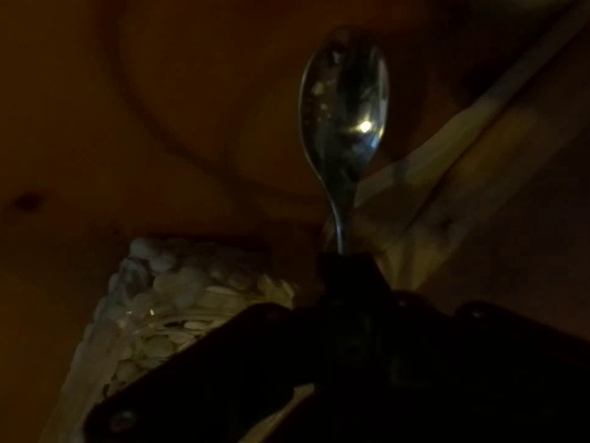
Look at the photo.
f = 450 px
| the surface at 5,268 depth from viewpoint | 20.1 cm |
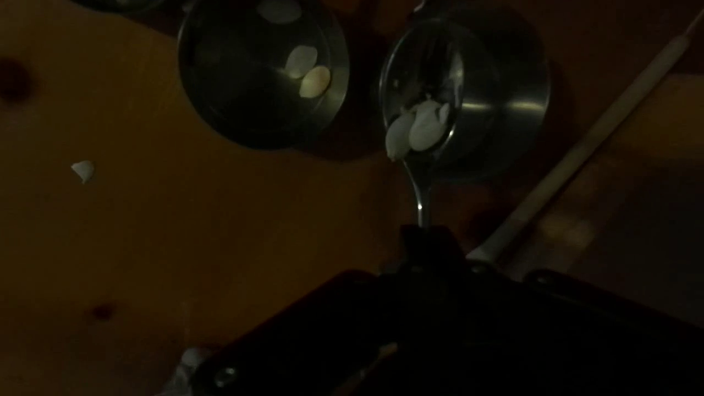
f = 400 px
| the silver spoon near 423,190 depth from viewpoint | 16.7 cm |
